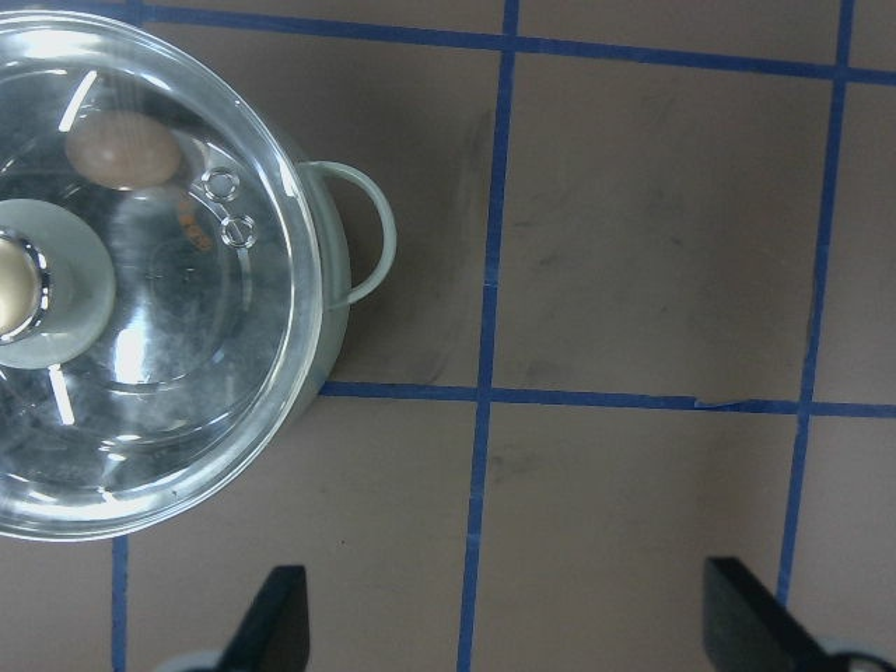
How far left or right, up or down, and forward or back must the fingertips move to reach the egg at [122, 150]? Move 18.7 centimetres left, 13.9 centimetres up and 19.6 centimetres forward.
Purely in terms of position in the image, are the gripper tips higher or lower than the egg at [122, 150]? In the image, the gripper tips appear lower than the egg at [122, 150].
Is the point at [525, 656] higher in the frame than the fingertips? No.
